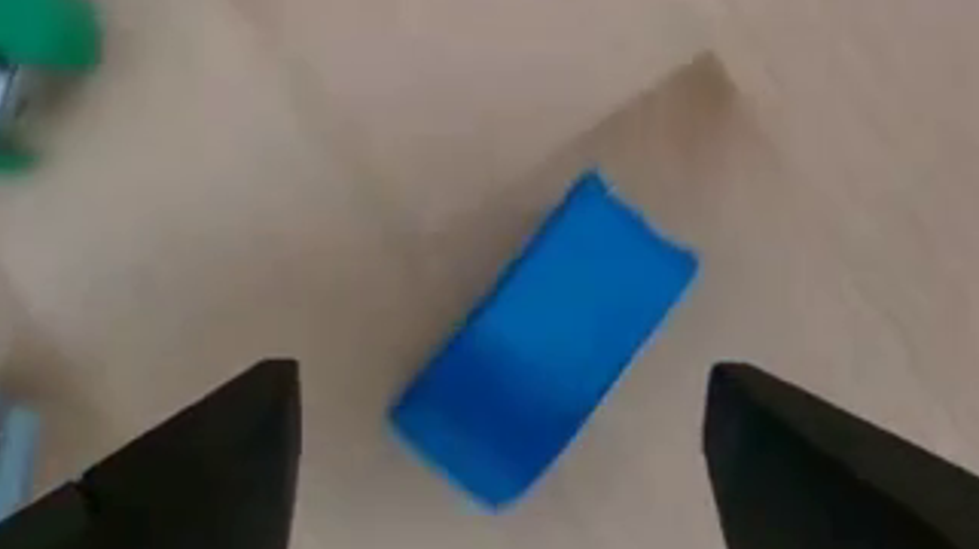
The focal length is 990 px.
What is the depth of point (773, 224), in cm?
12.5
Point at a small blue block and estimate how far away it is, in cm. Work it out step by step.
Pixel: (498, 404)
Opposite edges: (442, 472), (645, 224)
Span in the image = sqrt((645 - 442)^2 + (472 - 224)^2) = 320 px
Physical span: about 3.6 cm
Depth = focal length * physical span / span in the image = 990 * 3.6 / 320 = 11.1 cm
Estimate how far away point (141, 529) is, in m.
0.07
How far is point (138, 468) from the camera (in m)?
0.08
